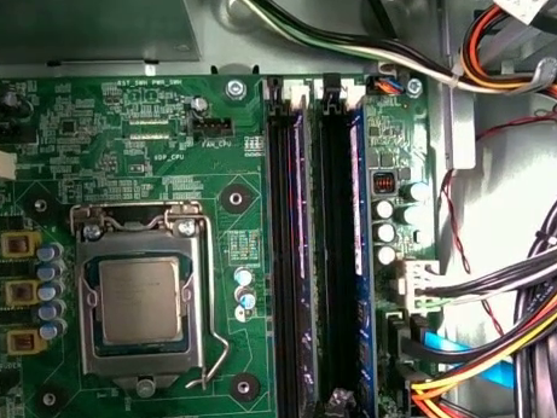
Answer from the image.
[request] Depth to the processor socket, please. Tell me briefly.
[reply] Along the camera's viewing axis, the processor socket is 182 mm out.
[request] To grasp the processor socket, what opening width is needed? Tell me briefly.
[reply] The physical width of the processor socket comes out to 30 mm.
